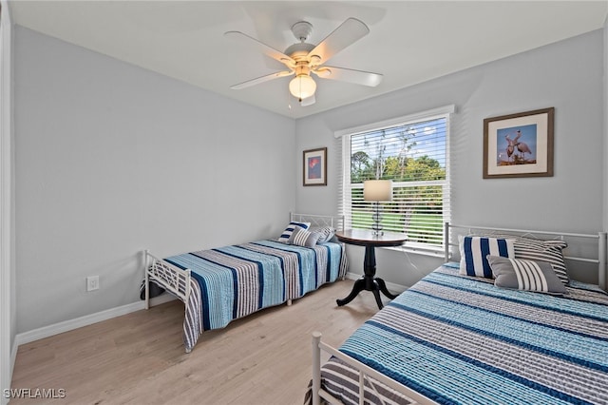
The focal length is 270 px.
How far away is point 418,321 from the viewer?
1.43 metres

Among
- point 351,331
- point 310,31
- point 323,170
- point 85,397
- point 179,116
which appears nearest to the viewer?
point 85,397

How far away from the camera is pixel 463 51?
2385 mm

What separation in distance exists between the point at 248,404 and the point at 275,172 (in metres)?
3.07

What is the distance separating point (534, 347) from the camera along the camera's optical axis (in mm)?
1185

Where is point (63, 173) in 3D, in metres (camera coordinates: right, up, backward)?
(-2.09, 0.25, -2.31)

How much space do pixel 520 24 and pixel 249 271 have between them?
9.89 feet

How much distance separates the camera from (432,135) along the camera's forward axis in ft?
9.88

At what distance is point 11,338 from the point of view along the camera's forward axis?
190cm

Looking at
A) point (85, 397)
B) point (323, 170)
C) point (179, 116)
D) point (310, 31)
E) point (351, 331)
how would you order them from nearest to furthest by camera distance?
point (85, 397), point (310, 31), point (351, 331), point (179, 116), point (323, 170)

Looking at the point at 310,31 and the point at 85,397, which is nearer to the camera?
the point at 85,397

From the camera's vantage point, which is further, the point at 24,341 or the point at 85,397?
the point at 24,341

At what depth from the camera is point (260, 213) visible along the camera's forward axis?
3.96 meters

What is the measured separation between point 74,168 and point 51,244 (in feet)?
2.21

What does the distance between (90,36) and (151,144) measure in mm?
992

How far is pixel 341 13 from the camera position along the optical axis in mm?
1869

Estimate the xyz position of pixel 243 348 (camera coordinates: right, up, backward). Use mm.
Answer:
(-479, -1159, -2115)

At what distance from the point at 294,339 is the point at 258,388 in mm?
596

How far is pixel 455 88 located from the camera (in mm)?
2793

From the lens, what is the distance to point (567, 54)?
2.21 meters

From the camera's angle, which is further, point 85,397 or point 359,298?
point 359,298

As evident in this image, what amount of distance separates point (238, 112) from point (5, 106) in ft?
7.95

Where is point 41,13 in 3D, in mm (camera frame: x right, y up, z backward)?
(-1933, 1387, -1958)
